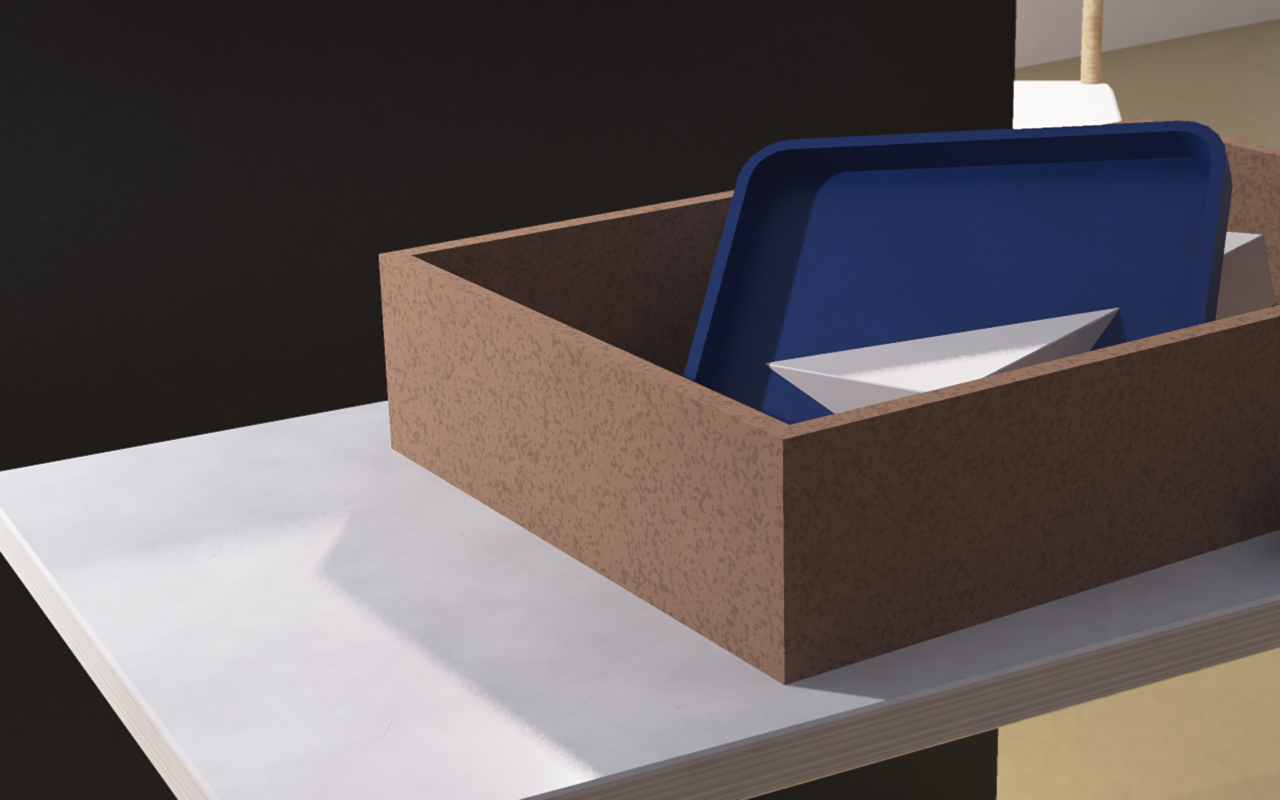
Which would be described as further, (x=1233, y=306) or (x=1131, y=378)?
(x=1233, y=306)

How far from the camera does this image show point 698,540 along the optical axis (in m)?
1.11

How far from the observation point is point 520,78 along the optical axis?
1.74 meters

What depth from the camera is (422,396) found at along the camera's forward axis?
4.395ft

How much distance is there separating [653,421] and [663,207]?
0.34 metres

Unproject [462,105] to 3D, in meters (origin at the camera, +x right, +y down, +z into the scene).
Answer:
(-0.132, -0.218, 1.725)

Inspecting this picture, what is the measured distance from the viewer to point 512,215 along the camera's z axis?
1770mm

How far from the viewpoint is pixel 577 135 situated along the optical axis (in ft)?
5.83

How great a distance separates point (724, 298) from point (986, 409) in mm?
316

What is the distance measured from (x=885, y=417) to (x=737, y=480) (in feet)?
0.24

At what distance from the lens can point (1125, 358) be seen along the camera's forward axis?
44.70 inches

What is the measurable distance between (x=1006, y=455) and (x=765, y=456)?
0.439 ft

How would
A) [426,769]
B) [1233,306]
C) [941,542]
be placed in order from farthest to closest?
[1233,306], [941,542], [426,769]

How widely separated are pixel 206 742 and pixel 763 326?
478mm

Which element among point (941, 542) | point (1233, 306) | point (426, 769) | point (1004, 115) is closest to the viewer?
point (426, 769)

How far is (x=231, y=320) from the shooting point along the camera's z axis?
168.6 cm

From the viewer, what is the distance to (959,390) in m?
1.09

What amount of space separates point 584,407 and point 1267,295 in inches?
17.39

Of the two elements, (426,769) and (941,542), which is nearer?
(426,769)

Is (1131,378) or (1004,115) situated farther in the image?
(1004,115)

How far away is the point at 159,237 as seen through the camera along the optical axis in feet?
5.39

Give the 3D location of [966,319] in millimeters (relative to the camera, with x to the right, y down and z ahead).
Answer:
(186, -46, 1327)

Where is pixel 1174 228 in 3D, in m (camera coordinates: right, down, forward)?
(0.302, -0.097, 1.315)
